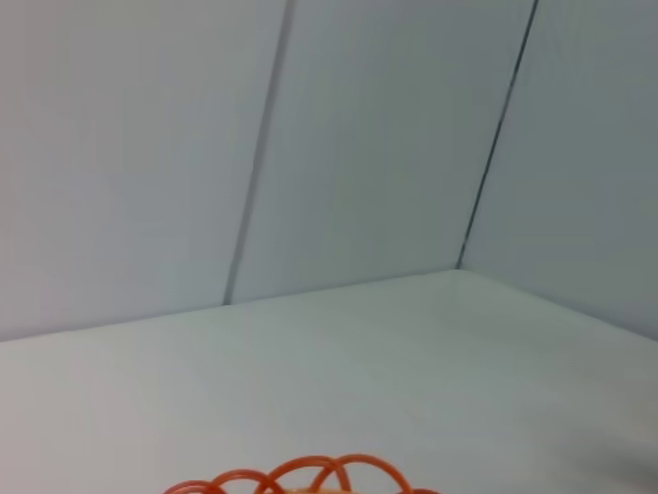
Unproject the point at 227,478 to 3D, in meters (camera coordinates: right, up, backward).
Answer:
(-0.040, -0.092, -0.331)

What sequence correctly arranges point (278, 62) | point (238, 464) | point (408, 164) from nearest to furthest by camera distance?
point (238, 464), point (278, 62), point (408, 164)

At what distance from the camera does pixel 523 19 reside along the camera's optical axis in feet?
2.88

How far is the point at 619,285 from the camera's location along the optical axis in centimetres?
87.7

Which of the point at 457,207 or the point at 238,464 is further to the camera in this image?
the point at 457,207

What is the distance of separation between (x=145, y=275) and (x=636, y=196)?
20.93 inches

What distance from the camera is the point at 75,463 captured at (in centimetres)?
39.2

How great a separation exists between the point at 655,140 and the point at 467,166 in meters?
0.19

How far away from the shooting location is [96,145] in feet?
1.64

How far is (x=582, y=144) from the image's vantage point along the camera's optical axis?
2.908 ft

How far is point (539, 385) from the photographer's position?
0.65 meters

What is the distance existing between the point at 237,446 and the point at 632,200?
57.5 cm

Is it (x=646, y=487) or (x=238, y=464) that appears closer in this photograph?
(x=238, y=464)

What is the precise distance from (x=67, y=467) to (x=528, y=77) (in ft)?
2.25

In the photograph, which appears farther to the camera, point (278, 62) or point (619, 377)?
point (619, 377)

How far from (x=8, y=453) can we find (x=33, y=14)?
0.738ft

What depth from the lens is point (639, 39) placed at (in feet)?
2.78

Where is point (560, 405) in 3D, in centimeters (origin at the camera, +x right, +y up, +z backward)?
(16.9, -11.6, -61.3)

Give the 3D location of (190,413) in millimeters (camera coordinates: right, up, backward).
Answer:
(-77, -93, -466)

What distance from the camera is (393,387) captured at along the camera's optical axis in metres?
0.57

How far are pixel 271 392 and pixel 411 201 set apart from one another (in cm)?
35.5

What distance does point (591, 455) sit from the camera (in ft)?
1.77

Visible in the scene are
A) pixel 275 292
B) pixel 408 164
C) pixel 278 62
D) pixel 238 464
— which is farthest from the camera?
pixel 408 164
